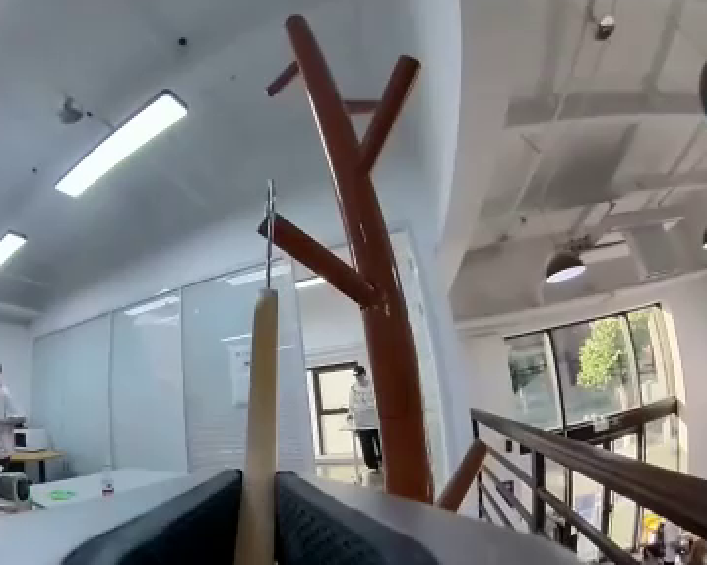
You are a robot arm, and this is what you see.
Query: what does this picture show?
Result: a gripper holding up a pale stick with a metal end near a brown branched stand in a bright, office-like room.
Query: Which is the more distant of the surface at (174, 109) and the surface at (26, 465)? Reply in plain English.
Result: That would be the surface at (26, 465).
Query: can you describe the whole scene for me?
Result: it's a bright indoor space with white walls, glass panels and ceiling lights, seen from low down. a gripper with dark fingers is holding a light wooden stick with a thin metal tip in front of a brown branching stand. there's a railing and big windows on the right, and a couple of people in the background.
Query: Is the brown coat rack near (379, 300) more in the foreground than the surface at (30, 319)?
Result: yes
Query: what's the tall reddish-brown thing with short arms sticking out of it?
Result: it looks like a tree-shaped coat rack.
